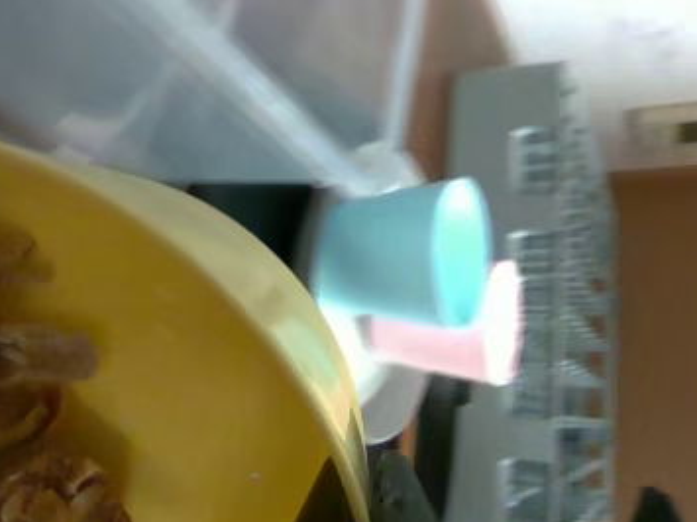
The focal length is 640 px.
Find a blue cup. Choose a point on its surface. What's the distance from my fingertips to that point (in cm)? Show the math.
Where the fingertips would meet: pixel (366, 485), depth ≈ 9.5 cm
Blue cup: pixel (403, 248), depth ≈ 29.8 cm
Forward = object depth - fingertip depth = 29.8 - 9.5 = 20.3 cm
Right of the fingertips ≈ 1.5 cm
Down from the fingertips ≈ -3.9 cm
Distance = √(forward² + right² + down²) = √(20.3² + 1.5² + (-3.9)²) = 20.7 cm
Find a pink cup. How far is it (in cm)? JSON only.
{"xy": [470, 354], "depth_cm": 37.3}
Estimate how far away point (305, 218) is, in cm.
33.7
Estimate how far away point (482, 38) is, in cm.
69.6
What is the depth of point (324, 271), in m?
0.32
